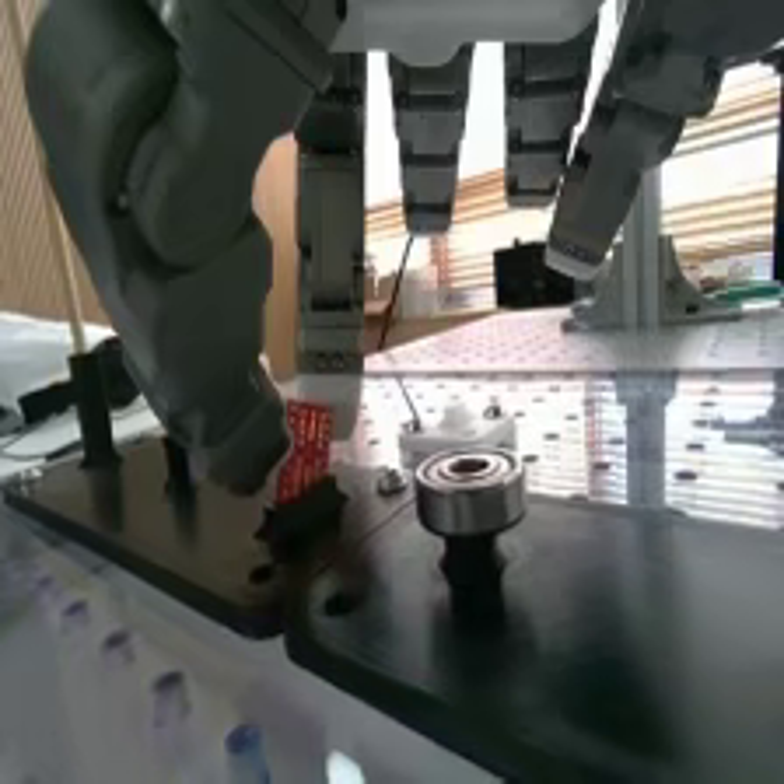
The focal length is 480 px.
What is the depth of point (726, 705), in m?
0.07
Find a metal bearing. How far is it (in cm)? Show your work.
Pixel: (467, 491)
Edge pixels: (418, 491), (523, 491)
Size in the image = 523 − 418 = 105 px
Real size ≈ 2.2 cm
Depth = focal length × real size / size in the image = 480 × 2.2 / 105 = 10.1 cm
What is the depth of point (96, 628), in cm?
11.9
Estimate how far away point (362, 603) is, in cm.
10.0
